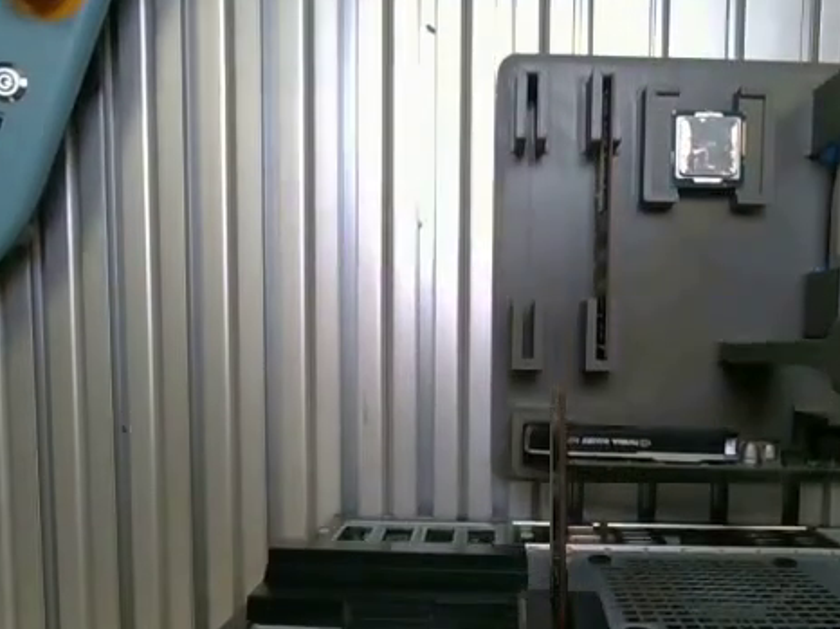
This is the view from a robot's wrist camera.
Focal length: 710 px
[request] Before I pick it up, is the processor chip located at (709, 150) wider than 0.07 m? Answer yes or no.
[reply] No.
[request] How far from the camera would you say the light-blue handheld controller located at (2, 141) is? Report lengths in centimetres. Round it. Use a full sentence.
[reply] The camera sees the light-blue handheld controller located at (2, 141) at a depth of 32 cm.
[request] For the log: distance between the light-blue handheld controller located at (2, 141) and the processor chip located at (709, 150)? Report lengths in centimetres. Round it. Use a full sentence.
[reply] As the crow flies, the light-blue handheld controller located at (2, 141) to the processor chip located at (709, 150) is 33 cm.
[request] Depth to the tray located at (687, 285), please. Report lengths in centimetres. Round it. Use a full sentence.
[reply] The estimated depth of the tray located at (687, 285) from the camera is 36 cm.
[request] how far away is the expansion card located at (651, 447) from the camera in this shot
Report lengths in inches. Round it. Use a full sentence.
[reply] The depth of the expansion card located at (651, 447) is 12 in.
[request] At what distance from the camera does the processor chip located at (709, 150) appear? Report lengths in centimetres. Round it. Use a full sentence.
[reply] The processor chip located at (709, 150) lies at roughly 35 cm from the camera.
